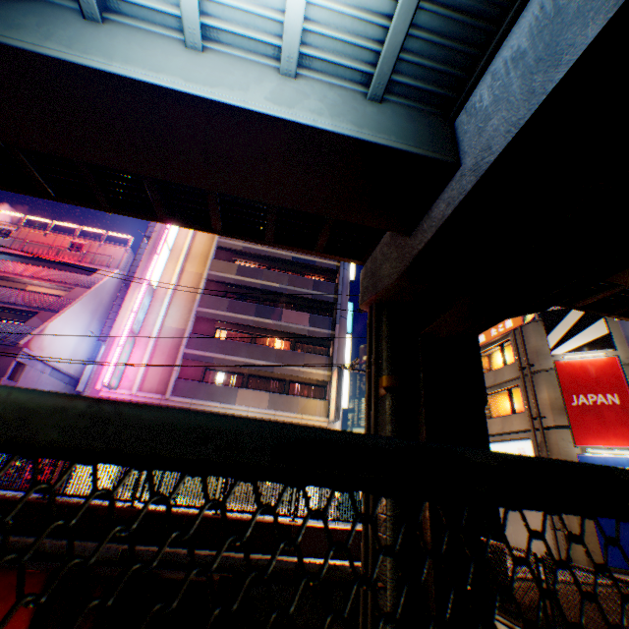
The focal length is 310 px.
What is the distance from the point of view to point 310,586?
8438 millimetres

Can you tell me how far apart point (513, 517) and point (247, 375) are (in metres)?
18.0

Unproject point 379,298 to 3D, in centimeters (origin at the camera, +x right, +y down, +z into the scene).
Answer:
(206, -51, 989)

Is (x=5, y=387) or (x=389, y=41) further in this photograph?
(x=389, y=41)

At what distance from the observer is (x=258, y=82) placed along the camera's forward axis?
584 centimetres

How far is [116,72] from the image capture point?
5.18 metres

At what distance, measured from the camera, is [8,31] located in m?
5.07

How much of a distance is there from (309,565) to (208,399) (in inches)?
517

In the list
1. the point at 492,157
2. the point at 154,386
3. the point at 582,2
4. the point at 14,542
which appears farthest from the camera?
the point at 154,386

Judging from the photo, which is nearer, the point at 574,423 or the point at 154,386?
the point at 574,423

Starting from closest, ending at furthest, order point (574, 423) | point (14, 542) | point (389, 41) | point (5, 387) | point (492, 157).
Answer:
point (5, 387) → point (492, 157) → point (389, 41) → point (14, 542) → point (574, 423)

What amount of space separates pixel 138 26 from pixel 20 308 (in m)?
23.1

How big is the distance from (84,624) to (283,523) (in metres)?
4.72

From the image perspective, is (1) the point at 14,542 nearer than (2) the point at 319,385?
Yes

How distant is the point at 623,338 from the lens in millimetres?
16062

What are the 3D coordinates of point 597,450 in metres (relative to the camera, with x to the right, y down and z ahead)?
(13.28, 6.40, 14.78)

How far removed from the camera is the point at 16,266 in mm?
25016

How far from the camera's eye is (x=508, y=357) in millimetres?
20625

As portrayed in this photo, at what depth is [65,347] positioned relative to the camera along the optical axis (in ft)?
73.3

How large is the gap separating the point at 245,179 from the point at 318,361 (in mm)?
16889

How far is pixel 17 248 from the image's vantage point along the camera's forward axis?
28.0 m

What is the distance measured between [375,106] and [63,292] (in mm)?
28903

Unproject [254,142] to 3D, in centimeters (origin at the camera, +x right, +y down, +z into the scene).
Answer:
(-115, -329, 601)
